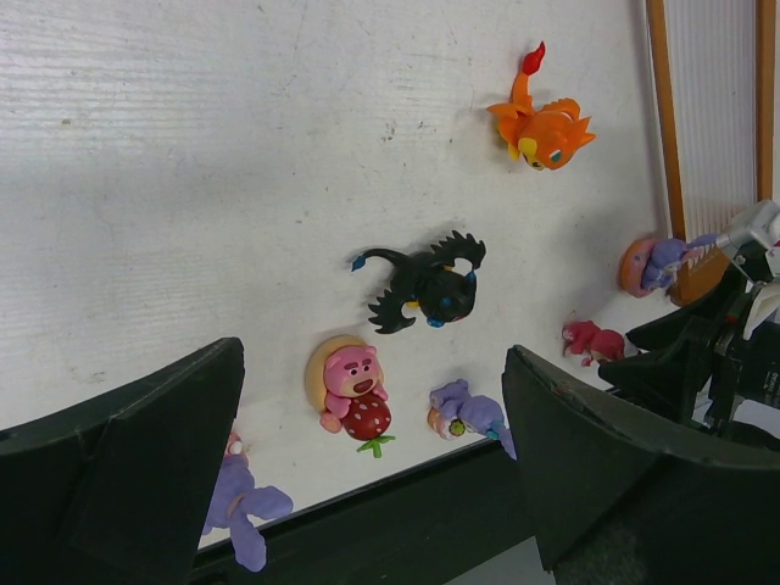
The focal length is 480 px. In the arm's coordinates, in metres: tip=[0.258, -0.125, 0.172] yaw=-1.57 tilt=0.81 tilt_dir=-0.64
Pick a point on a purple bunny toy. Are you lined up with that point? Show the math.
Purple bunny toy: at (480, 413)
Spot straight below the gripper: (236, 264)
Error right in the image ≈ 0.162 m
Error up in the image ≈ -0.123 m
Image right, in the arm's axes = (cos(yaw), sin(yaw)) = (cos(-1.57), sin(-1.57)) = (0.001, -1.000)
Image up, in the arm's axes = (-sin(yaw), cos(yaw)) = (1.000, 0.001)
Move = error right × image right + error up × image up = 0.162 × (0.001, -1.000) + (-0.123) × (1.000, 0.001) = (-0.123, -0.162) m
Goal = tip + move = (0.258, -0.125) + (-0.123, -0.162) = (0.135, -0.287) m
Distance to move = √((-0.123)² + (-0.162)²) = 0.203 m
Lined up (within 0.02 m)? 0.203 ≥ 0.02, so no
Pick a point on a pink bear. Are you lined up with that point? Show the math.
Pink bear: at (354, 371)
Spot straight below the gripper: (236, 264)
Error right in the image ≈ 0.061 m
Error up in the image ≈ -0.069 m
Image right, in the arm's axes = (cos(yaw), sin(yaw)) = (cos(-1.57), sin(-1.57)) = (0.001, -1.000)
Image up, in the arm's axes = (-sin(yaw), cos(yaw)) = (1.000, 0.001)
Move = error right × image right + error up × image up = 0.061 × (0.001, -1.000) + (-0.069) × (1.000, 0.001) = (-0.069, -0.061) m
Goal = tip + move = (0.258, -0.125) + (-0.069, -0.061) = (0.189, -0.186) m
Distance to move = √((-0.069)² + (-0.061)²) = 0.092 m
Lined up (within 0.02 m)? 0.092 ≥ 0.02, so no
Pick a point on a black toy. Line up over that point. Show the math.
Black toy: at (427, 283)
Spot straight below the gripper: (236, 264)
Error right in the image ≈ 0.113 m
Error up in the image ≈ -0.018 m
Image right, in the arm's axes = (cos(yaw), sin(yaw)) = (cos(-1.57), sin(-1.57)) = (0.001, -1.000)
Image up, in the arm's axes = (-sin(yaw), cos(yaw)) = (1.000, 0.001)
Move = error right × image right + error up × image up = 0.113 × (0.001, -1.000) + (-0.018) × (1.000, 0.001) = (-0.018, -0.113) m
Goal = tip + move = (0.258, -0.125) + (-0.018, -0.113) = (0.240, -0.238) m
Distance to move = √((-0.018)² + (-0.113)²) = 0.114 m
Lined up to begin with (within 0.02 m)? 0.114 ≥ 0.02, so no
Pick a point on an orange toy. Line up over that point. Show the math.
Orange toy: at (549, 134)
Spot straight below the gripper: (236, 264)
Error right in the image ≈ 0.194 m
Error up in the image ≈ 0.077 m
Image right, in the arm's axes = (cos(yaw), sin(yaw)) = (cos(-1.57), sin(-1.57)) = (0.001, -1.000)
Image up, in the arm's axes = (-sin(yaw), cos(yaw)) = (1.000, 0.001)
Move = error right × image right + error up × image up = 0.194 × (0.001, -1.000) + 0.077 × (1.000, 0.001) = (0.077, -0.194) m
Goal = tip + move = (0.258, -0.125) + (0.077, -0.194) = (0.335, -0.319) m
Distance to move = √(0.077² + (-0.194)²) = 0.209 m
Lined up to begin with (within 0.02 m)? 0.209 ≥ 0.02, so no
